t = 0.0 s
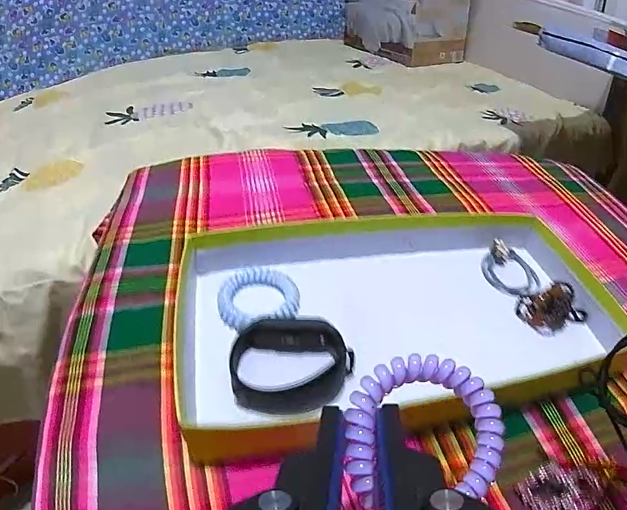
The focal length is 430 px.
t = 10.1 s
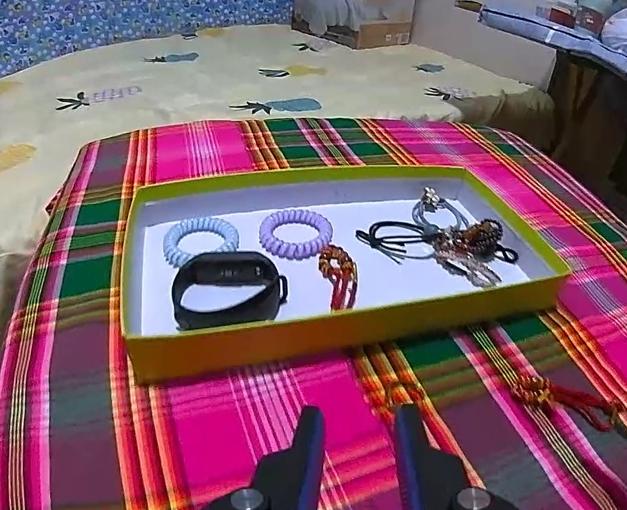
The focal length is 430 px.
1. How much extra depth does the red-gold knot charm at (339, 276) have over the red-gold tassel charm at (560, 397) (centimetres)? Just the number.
6.3
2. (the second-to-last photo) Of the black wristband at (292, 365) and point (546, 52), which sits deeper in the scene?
point (546, 52)
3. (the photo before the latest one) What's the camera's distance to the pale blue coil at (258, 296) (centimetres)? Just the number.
27.7
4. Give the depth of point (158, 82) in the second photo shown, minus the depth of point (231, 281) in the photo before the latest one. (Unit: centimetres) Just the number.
63.0
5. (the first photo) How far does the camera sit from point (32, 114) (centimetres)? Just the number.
89.1
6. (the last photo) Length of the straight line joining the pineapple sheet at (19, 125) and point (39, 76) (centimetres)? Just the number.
41.0
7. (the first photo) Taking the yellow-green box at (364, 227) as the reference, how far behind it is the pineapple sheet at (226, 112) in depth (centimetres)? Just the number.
53.9
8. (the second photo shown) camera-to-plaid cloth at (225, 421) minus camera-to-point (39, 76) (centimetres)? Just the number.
-77.2
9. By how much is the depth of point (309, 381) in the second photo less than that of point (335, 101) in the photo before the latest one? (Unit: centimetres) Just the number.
72.1
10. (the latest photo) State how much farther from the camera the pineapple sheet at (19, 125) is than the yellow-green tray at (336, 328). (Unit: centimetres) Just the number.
48.2
